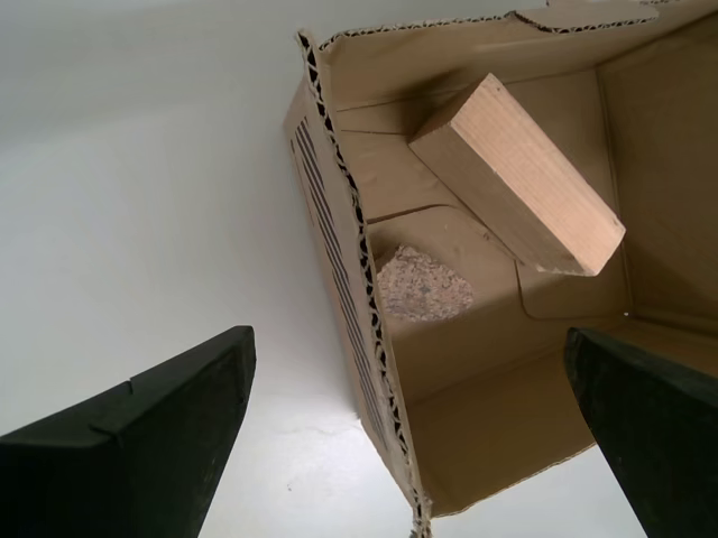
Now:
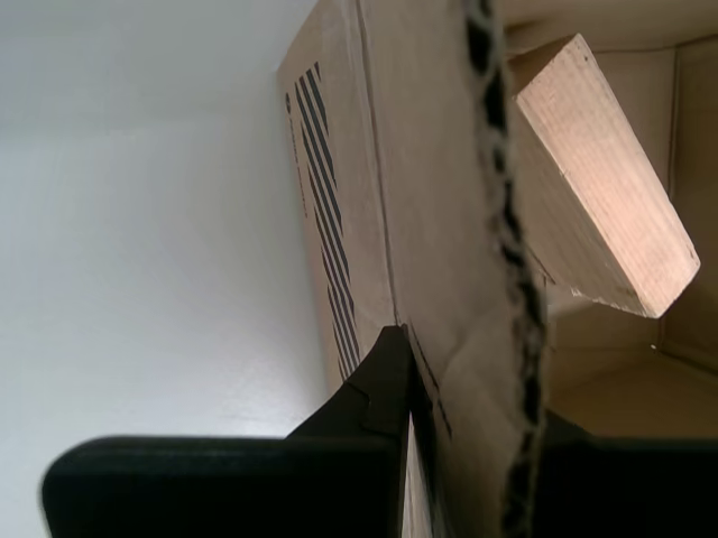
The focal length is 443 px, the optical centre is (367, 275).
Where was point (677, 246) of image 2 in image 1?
[601, 217]
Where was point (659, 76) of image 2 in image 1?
[586, 90]
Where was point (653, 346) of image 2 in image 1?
[626, 314]
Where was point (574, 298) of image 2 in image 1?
[541, 274]
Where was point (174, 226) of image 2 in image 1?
[219, 244]
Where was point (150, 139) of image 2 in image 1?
[199, 183]
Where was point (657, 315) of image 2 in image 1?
[595, 274]
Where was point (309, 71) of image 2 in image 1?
[301, 122]
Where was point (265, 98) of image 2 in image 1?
[276, 145]
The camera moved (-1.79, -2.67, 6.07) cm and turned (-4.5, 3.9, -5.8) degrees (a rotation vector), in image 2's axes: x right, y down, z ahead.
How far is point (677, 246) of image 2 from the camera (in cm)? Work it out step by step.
In image 1: (601, 217)
Lens distortion: small
With the camera's turn undone = (601, 217) rotated by (4.5, -3.9, 5.8) degrees = (572, 206)
Shift in x = 572 - 677 = -105 px
Pixels from centre = 572 - 367 = 205 px
Depth = (focal length × move right - pixels from centre × move ahead) / shift = (443 × (-1.79) - 205 × 6.07) / (-105) = (-792.97 - 1244.35) / (-105) = -2037.32 / (-105) = 19.4 cm
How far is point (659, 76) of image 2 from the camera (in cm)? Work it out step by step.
In image 1: (586, 90)
Lens distortion: small
With the camera's turn undone = (586, 90) rotated by (4.5, -3.9, 5.8) degrees = (575, 77)
Shift in x = 575 - 659 = -84 px
Pixels from centre = 575 - 367 = 208 px
Depth = (focal length × move right - pixels from centre × move ahead) / shift = (443 × (-1.79) - 208 × 6.07) / (-84) = (-792.97 - 1262.56) / (-84) = -2055.53 / (-84) = 24.5 cm
